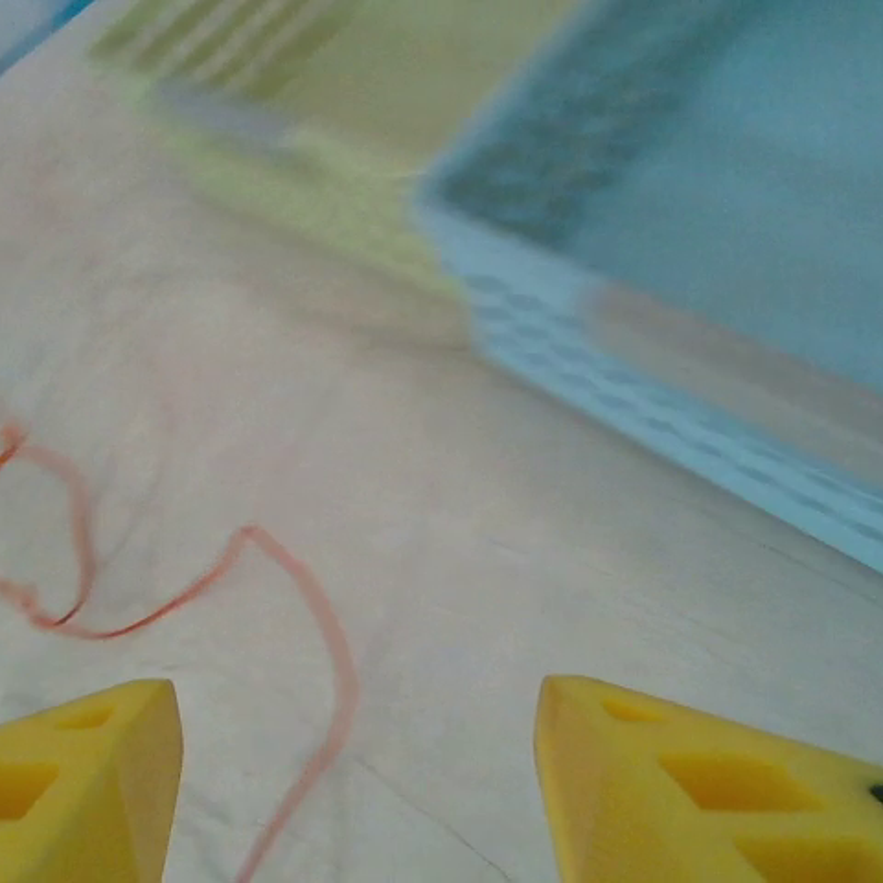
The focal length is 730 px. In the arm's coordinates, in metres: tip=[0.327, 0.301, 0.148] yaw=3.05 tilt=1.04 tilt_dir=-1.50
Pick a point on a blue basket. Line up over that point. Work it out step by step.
Blue basket: pixel (510, 194)
Where the gripper would land: (485, 813)
Gap right in the picture ≈ 0.035 m
Gap up in the picture ≈ 0.174 m
Picture right, in the arm's axes = (cos(yaw), sin(yaw)) = (cos(3.05), sin(3.05)) = (-0.996, 0.091)
Picture up, in the arm's axes = (-sin(yaw), cos(yaw)) = (-0.091, -0.996)
Move = gap right × picture right + gap up × picture up = 0.035 × (-0.996, 0.091) + 0.174 × (-0.091, -0.996) = (-0.051, -0.170) m
Goal = tip + move = (0.327, 0.301) + (-0.051, -0.170) = (0.276, 0.131) m
Length of the move = √((-0.051)² + (-0.170)²) = 0.177 m
Already lined up (within 0.02 m)? 0.177 ≥ 0.02, so no
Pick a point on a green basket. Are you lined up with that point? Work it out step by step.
Green basket: pixel (282, 142)
Where the gripper would land: (485, 813)
Gap right in the picture ≈ -0.035 m
Gap up in the picture ≈ 0.195 m
Picture right, in the arm's axes = (cos(yaw), sin(yaw)) = (cos(3.05), sin(3.05)) = (-0.996, 0.091)
Picture up, in the arm's axes = (-sin(yaw), cos(yaw)) = (-0.091, -0.996)
Move = gap right × picture right + gap up × picture up = -0.035 × (-0.996, 0.091) + 0.195 × (-0.091, -0.996) = (0.017, -0.197) m
Goal = tip + move = (0.327, 0.301) + (0.017, -0.197) = (0.344, 0.104) m
Length of the move = √(0.017² + (-0.197)²) = 0.198 m
Lined up (within 0.02 m)? 0.198 ≥ 0.02, so no
